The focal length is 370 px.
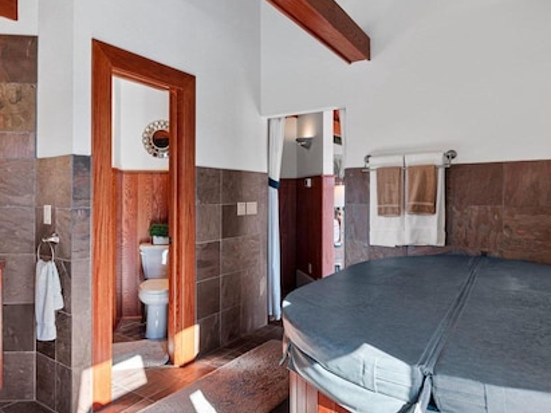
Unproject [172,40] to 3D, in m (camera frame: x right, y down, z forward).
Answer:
(-0.75, -1.19, 2.59)

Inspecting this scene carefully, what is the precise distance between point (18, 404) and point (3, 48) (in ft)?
7.18

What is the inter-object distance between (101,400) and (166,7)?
2.58 metres

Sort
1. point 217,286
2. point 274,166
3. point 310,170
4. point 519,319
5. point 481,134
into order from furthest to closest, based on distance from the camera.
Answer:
point 310,170, point 274,166, point 217,286, point 481,134, point 519,319

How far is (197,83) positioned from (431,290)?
7.04 feet

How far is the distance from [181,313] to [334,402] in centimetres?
184

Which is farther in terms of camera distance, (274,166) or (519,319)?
(274,166)

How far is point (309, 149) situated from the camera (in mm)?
4726

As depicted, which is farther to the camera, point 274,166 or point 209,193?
point 274,166

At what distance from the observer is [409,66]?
2782 millimetres

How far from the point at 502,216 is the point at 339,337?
191 cm

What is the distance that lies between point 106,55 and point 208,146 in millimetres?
1016

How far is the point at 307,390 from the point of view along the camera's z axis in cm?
119

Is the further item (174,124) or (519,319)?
(174,124)

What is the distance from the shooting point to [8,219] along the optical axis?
2.20 metres

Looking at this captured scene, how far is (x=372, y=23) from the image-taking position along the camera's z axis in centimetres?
292

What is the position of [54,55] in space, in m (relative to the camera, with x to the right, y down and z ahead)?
(-1.31, -0.90, 2.08)

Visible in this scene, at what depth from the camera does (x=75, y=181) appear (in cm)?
200

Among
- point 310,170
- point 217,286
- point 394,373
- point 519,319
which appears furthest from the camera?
point 310,170

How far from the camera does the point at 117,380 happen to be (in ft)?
8.02

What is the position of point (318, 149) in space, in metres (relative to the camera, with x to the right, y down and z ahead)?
(0.49, -0.69, 4.52)

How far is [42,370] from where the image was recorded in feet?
7.17

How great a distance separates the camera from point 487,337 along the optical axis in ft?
3.66
